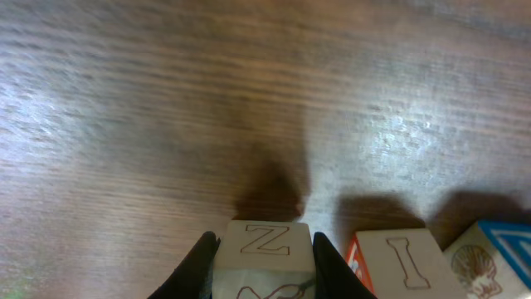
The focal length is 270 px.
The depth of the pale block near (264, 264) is 7.9 cm.
